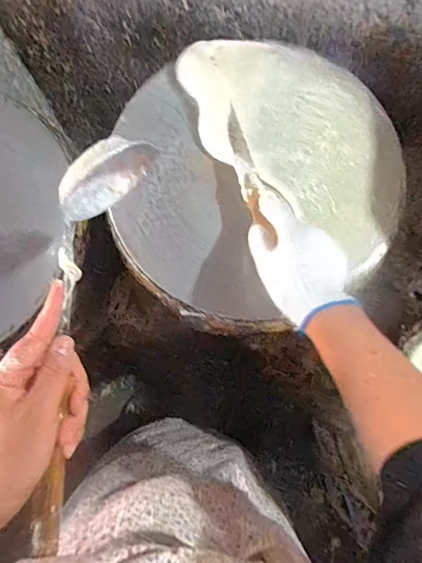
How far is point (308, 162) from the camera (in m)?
0.521
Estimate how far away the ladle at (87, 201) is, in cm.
32.9
